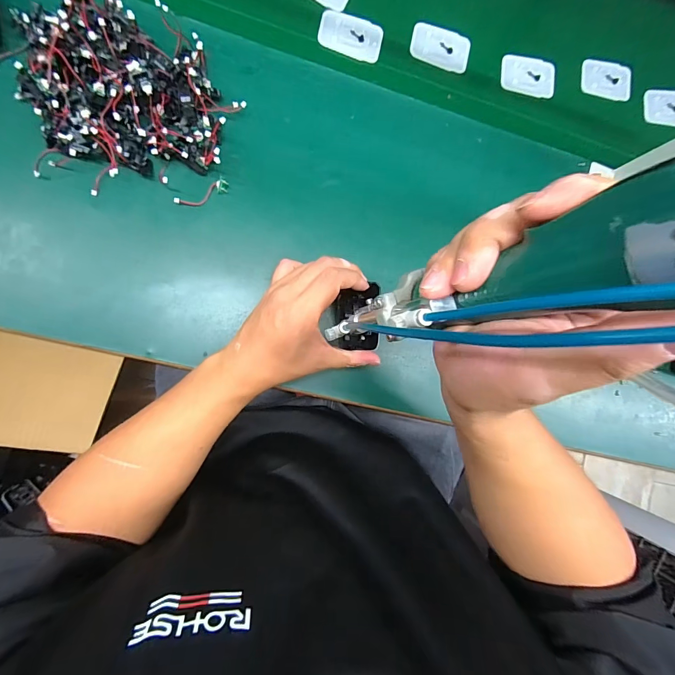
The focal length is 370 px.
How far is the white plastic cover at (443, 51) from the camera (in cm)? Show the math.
Opposite edges: (410, 40), (468, 57)
True span ≈ 7.0 cm
Span in the image = √((468 − 410)² + (57 − 40)²) = 60 px
Depth = focal length × true span / span in the image = 370 × 7.0 / 60 = 43.2 cm
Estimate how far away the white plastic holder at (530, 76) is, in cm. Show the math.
Opposite edges: (500, 76), (555, 76)
True span ≈ 6.5 cm
Span in the image = 555 − 500 = 55 px
Depth = focal length × true span / span in the image = 370 × 6.5 / 55 = 43.7 cm
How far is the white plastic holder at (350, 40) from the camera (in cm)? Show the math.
Opposite edges: (318, 27), (381, 46)
True span ≈ 7.2 cm
Span in the image = √((381 − 318)² + (46 − 27)²) = 66 px
Depth = focal length × true span / span in the image = 370 × 7.2 / 66 = 40.4 cm
